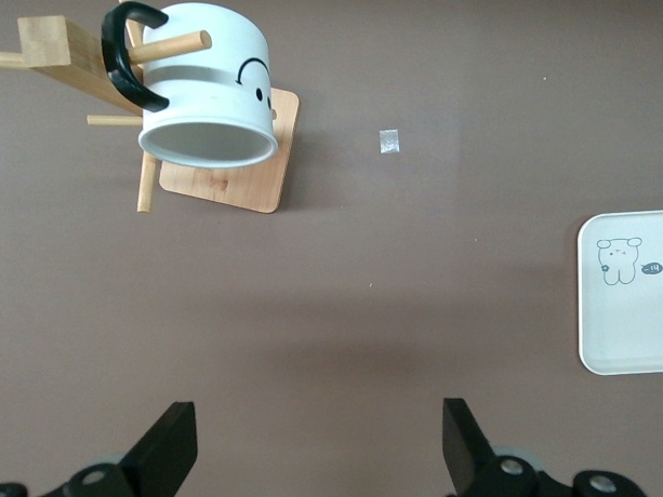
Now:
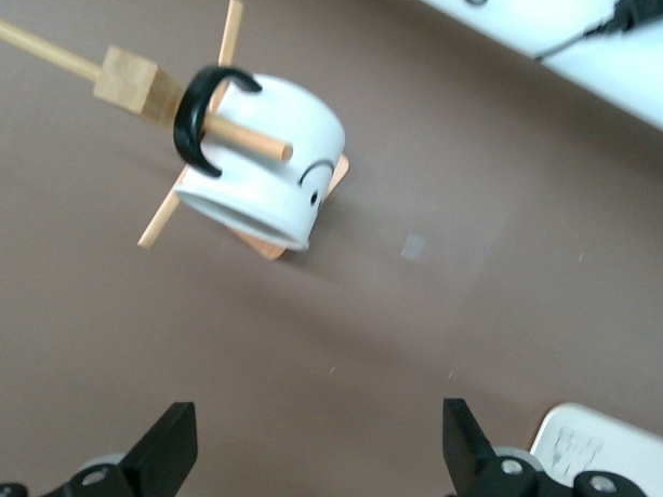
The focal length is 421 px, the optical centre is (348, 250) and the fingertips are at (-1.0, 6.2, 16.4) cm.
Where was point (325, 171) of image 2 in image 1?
[258, 67]
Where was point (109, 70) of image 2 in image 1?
[27, 40]
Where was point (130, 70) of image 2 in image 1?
[43, 31]
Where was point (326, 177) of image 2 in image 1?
[263, 74]
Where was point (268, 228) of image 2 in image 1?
[234, 142]
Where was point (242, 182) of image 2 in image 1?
[188, 99]
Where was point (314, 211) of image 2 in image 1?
[265, 107]
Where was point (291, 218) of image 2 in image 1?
[245, 115]
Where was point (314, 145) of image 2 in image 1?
[236, 45]
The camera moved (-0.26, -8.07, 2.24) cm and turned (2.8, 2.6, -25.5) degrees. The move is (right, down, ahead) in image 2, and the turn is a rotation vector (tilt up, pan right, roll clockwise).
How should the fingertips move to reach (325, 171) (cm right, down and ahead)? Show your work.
Match in image 1: (258, 67)
Lens distortion: small
With the camera's turn undone = (258, 67) rotated by (-2.8, -2.6, 25.5) degrees = (323, 65)
Disparity in y = 65 - 171 = -106 px
Pixels from centre = 65 - 250 = -185 px
Depth = (focal length * move down - pixels from centre * move ahead) / disparity = (421 * (-8.07) - (-185) * 2.24) / (-106) = (-3397.47 - (-414.4)) / (-106) = -2983.07 / (-106) = 28.1 cm
Right of the camera = (x - centre x) * depth / focal length = (325 - 348) * 28.1 / 421 = -1.5 cm
Down from the camera = (y - centre y) * depth / focal length = (171 - 250) * 28.1 / 421 = -5.3 cm
Offset = (right, down, depth) - fingertips = (-1.5, -5.3, 28.1) - (-1.0, 6.2, 16.4) = (-0.5, -11.5, 11.7) cm
Between the fingers? no
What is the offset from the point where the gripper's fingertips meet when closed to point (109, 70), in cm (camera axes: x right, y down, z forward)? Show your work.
Match in image 1: (27, 40)
Lens distortion: small
With the camera's turn undone = (27, 40) rotated by (-2.8, -2.6, 25.5) degrees = (126, -62)
Disparity in y = -62 - 70 = -132 px
Pixels from centre = -62 - 250 = -312 px
Depth = (focal length * move down - pixels from centre * move ahead) / disparity = (421 * (-8.07) - (-312) * 2.24) / (-132) = (-3397.47 - (-698.88)) / (-132) = -2698.59 / (-132) = 20.4 cm
Right of the camera ~ -11.7 cm
Down from the camera ~ -8.9 cm
Offset = (right, down, depth) - fingertips = (-11.7, -8.9, 20.4) - (-1.0, 6.2, 16.4) = (-10.7, -15.1, 4.0) cm
Between the fingers? no
